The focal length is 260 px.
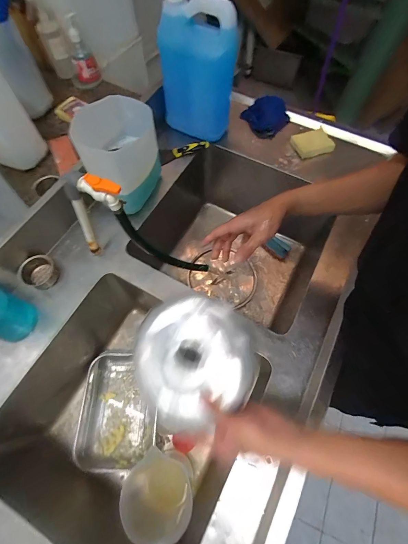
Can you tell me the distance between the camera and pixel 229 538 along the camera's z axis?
0.438 meters

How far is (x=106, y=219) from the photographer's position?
0.675m

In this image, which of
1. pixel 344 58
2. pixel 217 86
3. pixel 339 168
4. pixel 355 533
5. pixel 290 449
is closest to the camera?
pixel 290 449

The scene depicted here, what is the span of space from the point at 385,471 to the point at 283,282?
0.662 meters

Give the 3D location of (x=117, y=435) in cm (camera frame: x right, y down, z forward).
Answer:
(-24.9, 47.2, 75.4)

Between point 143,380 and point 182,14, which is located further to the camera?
point 182,14

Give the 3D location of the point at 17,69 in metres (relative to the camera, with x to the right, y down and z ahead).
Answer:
(-0.546, -0.594, 0.765)

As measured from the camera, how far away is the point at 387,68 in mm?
1608

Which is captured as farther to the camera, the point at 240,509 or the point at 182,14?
the point at 182,14

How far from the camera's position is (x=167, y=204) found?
0.977m

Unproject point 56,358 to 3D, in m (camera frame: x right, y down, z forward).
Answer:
(-0.397, 0.234, 0.702)

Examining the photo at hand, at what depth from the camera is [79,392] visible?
0.803 m

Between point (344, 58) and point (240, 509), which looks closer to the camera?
point (240, 509)

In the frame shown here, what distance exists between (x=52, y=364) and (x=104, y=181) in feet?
1.772

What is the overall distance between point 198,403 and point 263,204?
1.110 ft

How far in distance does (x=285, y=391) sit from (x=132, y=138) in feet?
2.362

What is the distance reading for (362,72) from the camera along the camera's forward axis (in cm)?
152.6

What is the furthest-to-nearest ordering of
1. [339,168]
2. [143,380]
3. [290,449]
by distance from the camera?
[339,168] → [143,380] → [290,449]

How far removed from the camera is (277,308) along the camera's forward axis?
0.902 m

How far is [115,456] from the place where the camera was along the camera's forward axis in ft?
2.368

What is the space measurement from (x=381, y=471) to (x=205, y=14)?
2.895 feet

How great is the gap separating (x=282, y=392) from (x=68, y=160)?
80.4 cm

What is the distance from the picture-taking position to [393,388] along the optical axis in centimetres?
45.2
